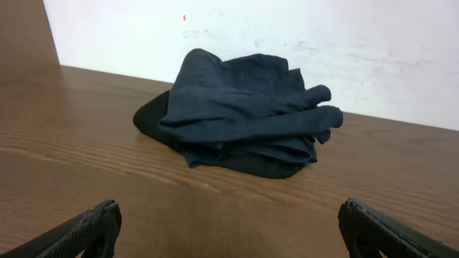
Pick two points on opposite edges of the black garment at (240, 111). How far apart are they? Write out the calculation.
True size ≈ 25.1 cm
Endpoints: (168, 105), (342, 120)
Size in pixels = √((342 − 168)² + (120 − 105)²) = 175 px
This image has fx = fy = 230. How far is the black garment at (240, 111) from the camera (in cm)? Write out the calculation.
Depth = focal length × true size / size in pixels = 230 × 25.1 / 175 = 33.0 cm
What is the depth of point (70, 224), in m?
0.070
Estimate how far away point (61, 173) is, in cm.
31.6
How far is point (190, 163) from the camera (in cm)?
35.5
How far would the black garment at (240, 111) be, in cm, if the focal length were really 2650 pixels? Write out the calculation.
Depth = focal length × true size / size in pixels = 2650 × 25.1 / 175 = 380.1 cm
